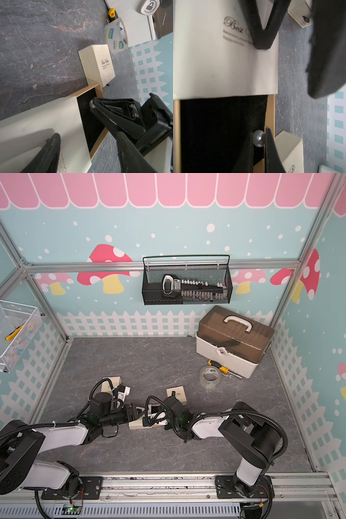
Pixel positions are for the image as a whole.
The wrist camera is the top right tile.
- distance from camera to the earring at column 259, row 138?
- Roughly 9.2 cm from the viewpoint.
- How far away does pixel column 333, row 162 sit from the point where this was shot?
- Looks like 45.4 cm.
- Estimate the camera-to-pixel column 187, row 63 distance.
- Estimated at 5.1 cm.
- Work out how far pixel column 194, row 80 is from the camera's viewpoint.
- It's about 5.3 cm away.
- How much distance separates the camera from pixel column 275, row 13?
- 7.6 cm from the camera.
